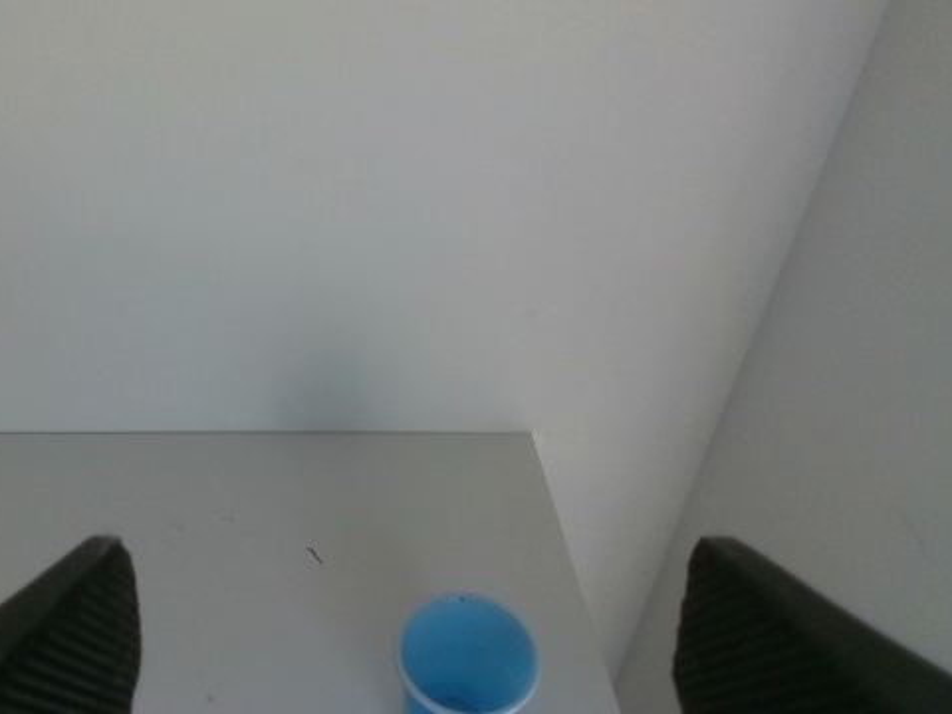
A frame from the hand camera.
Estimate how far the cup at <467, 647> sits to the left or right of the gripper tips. Relative to the jaws, the side-to-side position of the cup at <467, 647> is 4.7 cm to the right.
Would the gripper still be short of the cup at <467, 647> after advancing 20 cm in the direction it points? yes
